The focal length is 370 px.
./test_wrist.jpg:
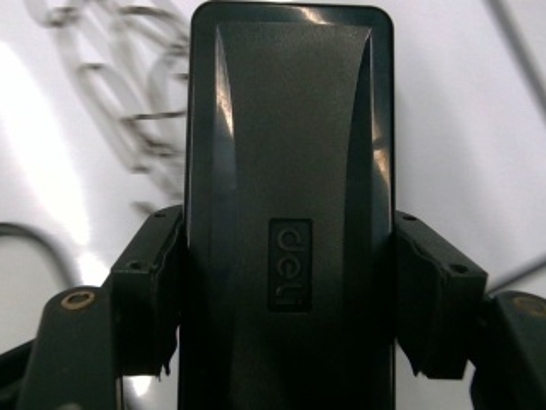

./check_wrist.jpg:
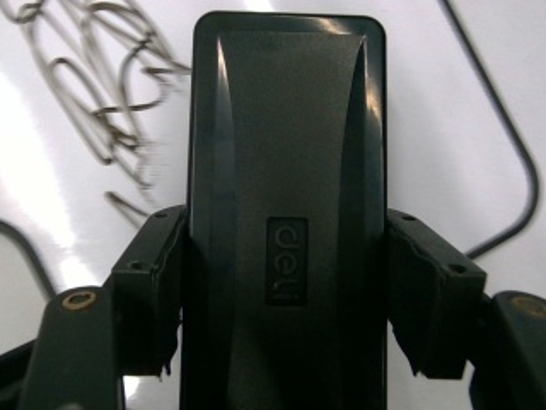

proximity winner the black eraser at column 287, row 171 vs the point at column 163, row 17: the black eraser at column 287, row 171
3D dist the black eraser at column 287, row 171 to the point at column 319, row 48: 2.8 cm
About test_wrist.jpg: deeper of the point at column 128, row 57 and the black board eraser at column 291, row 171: the point at column 128, row 57
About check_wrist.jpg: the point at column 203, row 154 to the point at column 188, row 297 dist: 3.1 cm
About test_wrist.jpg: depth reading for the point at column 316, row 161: 8.0 cm
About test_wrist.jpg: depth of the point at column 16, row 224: 10.3 cm
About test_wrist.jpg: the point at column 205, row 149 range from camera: 7.9 cm
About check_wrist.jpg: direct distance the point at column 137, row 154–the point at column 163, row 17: 4.6 cm
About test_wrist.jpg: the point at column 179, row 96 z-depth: 11.2 cm
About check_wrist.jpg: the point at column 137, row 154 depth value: 11.2 cm
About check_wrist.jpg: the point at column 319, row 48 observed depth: 8.3 cm
